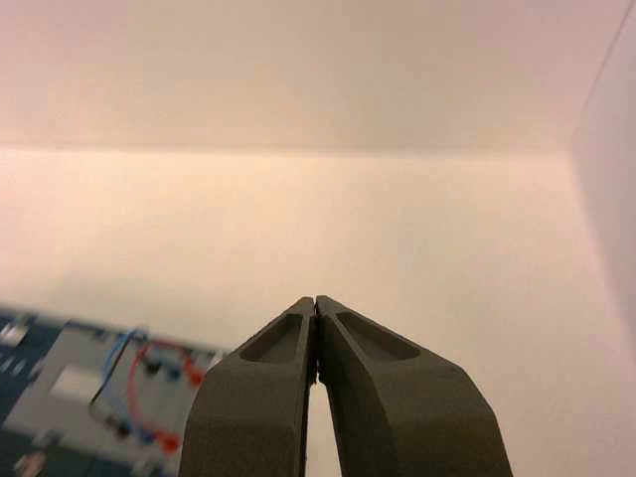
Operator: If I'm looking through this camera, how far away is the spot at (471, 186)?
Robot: I'd estimate 63.0 centimeters.
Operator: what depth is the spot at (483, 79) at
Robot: About 58.8 centimeters.
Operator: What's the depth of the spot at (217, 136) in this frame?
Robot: I'd estimate 69.0 centimeters.
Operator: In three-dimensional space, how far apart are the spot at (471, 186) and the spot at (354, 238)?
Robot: approx 19.6 centimeters
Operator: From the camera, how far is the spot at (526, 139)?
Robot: The camera is 64.8 centimeters from the spot at (526, 139).
